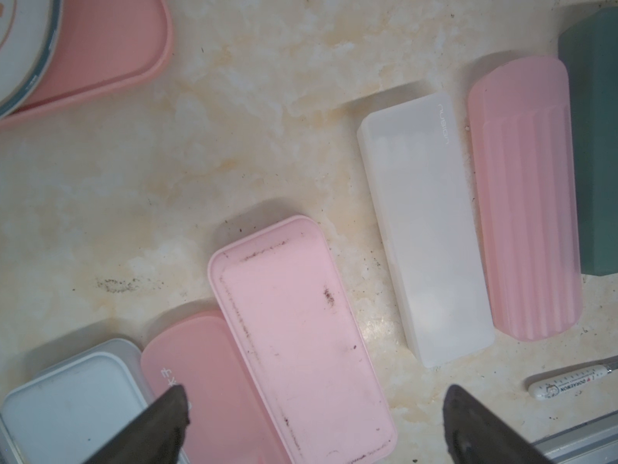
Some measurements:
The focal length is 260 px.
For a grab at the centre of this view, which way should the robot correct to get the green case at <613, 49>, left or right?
Right

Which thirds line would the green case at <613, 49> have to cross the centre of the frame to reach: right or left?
Left

